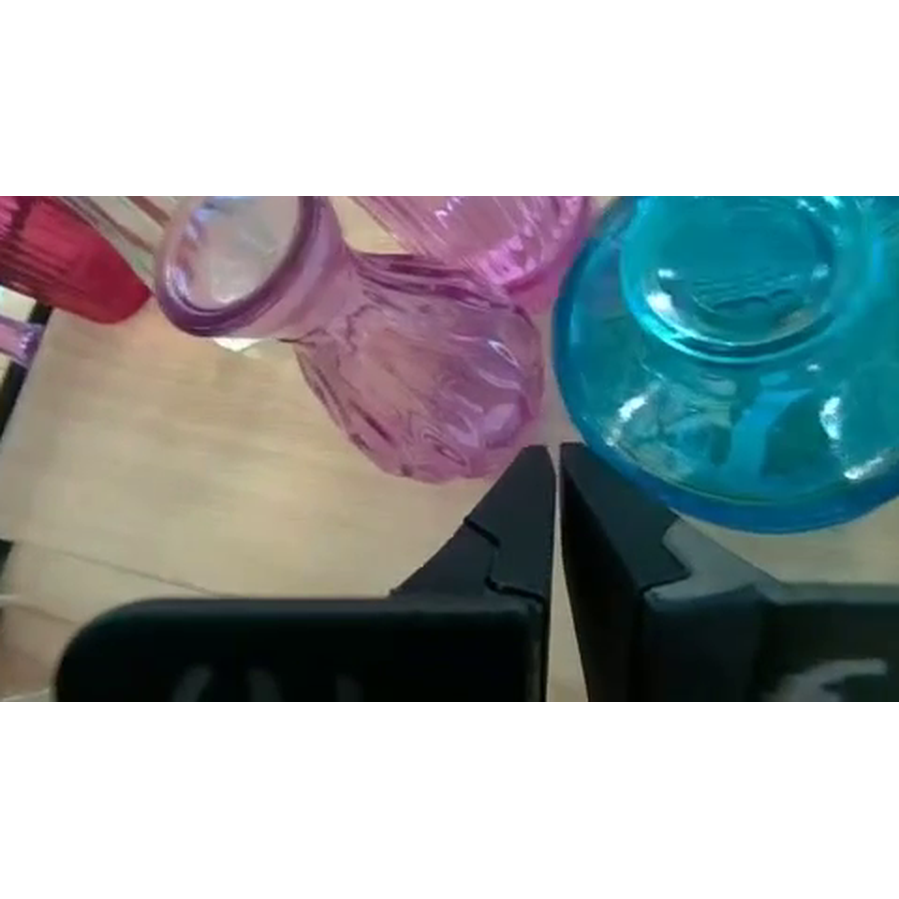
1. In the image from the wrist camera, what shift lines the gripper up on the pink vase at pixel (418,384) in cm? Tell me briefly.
Jog 3 centimeters to the left and 0 centimeters up.
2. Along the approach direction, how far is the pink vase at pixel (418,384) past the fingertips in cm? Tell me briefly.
Approximately 4 centimeters.
